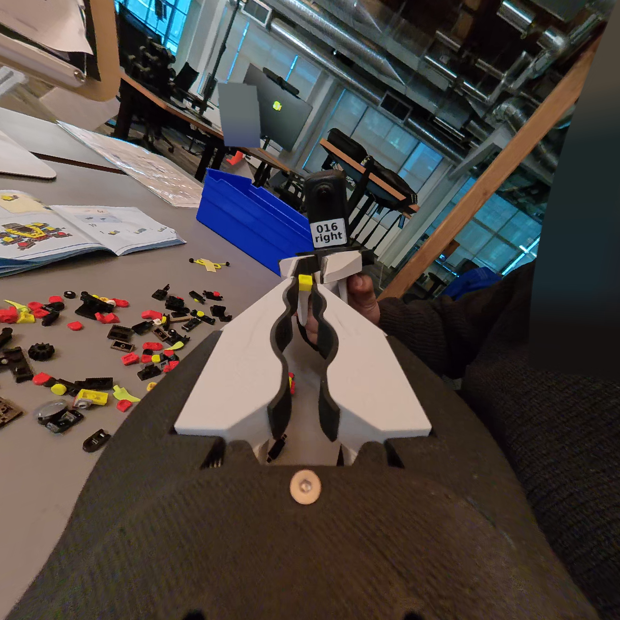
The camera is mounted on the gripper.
How far off is point (311,400) from whoever took this picture (inches)? Round it. Spell it out. -> Twelve inches.
Does point (402,73) appear deeper in the image than point (535,19)? Answer yes or no. -> Yes.
How much is the distance from point (311,400) to point (335,309) (inches)? Round it. Spell it out. -> Nine inches.
how far is it point (186,265) to point (535,19)
(Unit: inches) Round it. Spell it out. -> One hundred twenty-eight inches.
Distance between point (402,73) and point (53,369) please
(Unit: inches) Round it. Spell it out. -> Two hundred twenty inches.
